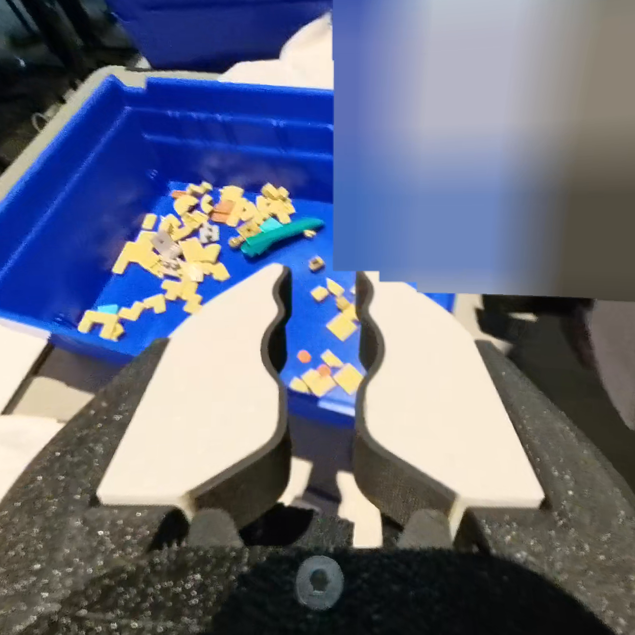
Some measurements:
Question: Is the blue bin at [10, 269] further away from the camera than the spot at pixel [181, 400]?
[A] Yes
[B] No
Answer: A

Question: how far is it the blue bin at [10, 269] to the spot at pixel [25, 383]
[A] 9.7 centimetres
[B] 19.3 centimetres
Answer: A

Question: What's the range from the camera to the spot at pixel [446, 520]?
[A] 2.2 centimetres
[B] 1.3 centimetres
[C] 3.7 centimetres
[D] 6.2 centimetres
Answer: D

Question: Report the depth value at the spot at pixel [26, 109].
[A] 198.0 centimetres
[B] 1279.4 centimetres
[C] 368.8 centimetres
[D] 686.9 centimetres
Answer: A

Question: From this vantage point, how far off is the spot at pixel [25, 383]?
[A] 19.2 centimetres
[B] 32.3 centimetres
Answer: B

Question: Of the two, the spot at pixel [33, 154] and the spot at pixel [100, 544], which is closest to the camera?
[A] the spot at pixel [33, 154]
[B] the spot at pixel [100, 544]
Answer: B

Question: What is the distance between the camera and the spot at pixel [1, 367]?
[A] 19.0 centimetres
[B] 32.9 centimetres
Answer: B

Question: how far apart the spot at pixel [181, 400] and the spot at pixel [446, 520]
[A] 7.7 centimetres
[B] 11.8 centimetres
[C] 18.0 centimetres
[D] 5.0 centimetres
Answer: D

